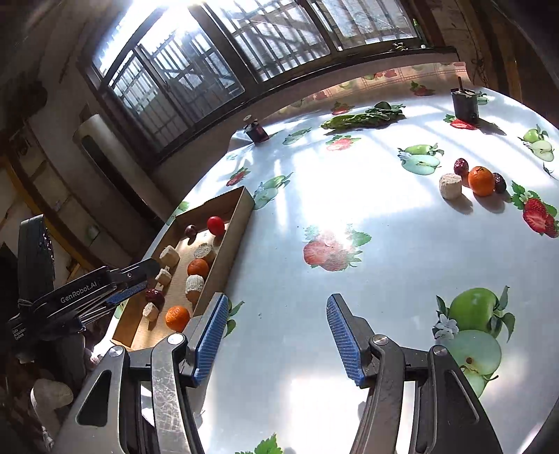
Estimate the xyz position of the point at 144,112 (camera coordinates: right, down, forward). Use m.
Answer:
(-1.234, -1.206, 1.454)

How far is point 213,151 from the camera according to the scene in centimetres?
151.6

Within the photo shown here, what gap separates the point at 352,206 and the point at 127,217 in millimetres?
2099

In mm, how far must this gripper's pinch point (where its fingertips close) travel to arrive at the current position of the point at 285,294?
81

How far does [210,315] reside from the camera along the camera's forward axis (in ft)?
0.29

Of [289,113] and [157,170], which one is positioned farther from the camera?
[157,170]

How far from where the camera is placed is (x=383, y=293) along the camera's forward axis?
158mm

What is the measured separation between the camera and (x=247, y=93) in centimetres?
123.5

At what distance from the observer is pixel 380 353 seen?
0.07 meters

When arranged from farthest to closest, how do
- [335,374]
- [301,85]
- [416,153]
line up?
1. [301,85]
2. [416,153]
3. [335,374]

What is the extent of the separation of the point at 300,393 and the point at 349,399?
0.127 ft

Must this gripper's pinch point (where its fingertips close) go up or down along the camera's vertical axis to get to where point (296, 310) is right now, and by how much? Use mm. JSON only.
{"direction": "down", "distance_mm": 27}

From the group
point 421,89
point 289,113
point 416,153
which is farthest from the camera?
point 289,113

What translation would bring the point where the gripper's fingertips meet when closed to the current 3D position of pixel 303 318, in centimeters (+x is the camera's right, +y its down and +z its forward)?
(2.3, 3.2, 5.2)

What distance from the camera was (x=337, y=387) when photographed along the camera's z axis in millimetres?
126

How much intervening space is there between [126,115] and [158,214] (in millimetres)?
1110

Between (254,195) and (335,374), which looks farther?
(254,195)

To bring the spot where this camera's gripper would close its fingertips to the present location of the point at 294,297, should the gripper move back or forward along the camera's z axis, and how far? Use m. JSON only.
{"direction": "forward", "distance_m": 0.072}

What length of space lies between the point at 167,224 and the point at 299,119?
1.680 feet

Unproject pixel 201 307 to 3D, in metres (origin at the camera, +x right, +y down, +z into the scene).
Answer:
(-0.079, 0.070, 0.210)

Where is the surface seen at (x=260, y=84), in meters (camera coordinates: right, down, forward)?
(-0.106, -1.061, 1.170)

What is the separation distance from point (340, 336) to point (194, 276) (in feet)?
0.72

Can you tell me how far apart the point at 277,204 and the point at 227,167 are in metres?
0.37

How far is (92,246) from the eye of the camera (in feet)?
4.63

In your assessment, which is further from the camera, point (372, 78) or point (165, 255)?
point (372, 78)

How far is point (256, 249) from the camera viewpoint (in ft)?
0.92

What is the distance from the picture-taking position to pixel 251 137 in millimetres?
669
